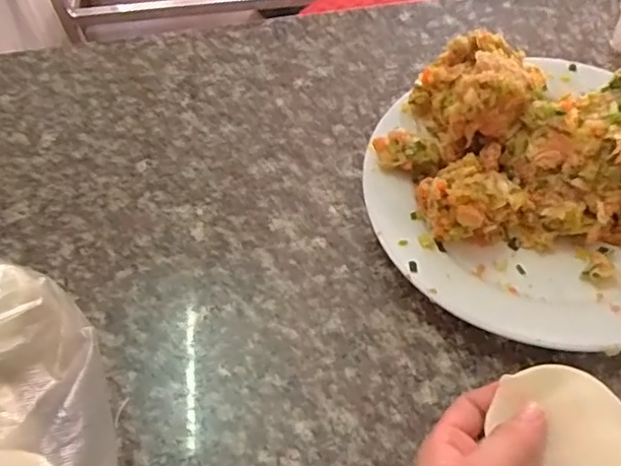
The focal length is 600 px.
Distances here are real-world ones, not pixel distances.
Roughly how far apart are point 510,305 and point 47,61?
0.456 meters

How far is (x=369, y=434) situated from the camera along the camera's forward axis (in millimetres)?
342

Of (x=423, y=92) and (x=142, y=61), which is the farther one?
(x=142, y=61)

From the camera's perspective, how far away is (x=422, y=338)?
0.375 metres

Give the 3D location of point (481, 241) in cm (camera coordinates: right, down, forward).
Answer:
(11.5, 0.5, 39.8)

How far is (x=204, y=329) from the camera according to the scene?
38.7cm

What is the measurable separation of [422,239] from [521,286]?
0.226ft

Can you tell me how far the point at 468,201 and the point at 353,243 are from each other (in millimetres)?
88

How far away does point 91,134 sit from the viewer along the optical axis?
49.8cm

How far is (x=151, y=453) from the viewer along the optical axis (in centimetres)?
34.3

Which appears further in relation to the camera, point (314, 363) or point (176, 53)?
point (176, 53)

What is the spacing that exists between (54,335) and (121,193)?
150 mm

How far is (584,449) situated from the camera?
28.2 cm

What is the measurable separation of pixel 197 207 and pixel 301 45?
197 millimetres

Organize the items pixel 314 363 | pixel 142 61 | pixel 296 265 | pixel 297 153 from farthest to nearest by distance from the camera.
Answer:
pixel 142 61 > pixel 297 153 > pixel 296 265 > pixel 314 363

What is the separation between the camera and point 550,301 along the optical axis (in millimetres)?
369

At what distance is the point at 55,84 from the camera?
1.749 feet

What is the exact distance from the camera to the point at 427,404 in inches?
13.79

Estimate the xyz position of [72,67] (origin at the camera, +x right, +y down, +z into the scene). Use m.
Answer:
(-0.215, -0.149, 0.545)

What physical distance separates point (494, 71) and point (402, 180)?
0.309ft

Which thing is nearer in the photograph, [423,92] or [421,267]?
[421,267]

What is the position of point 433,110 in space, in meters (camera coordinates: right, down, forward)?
(0.092, -0.091, 0.441)

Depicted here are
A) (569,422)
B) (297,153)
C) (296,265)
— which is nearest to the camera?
(569,422)
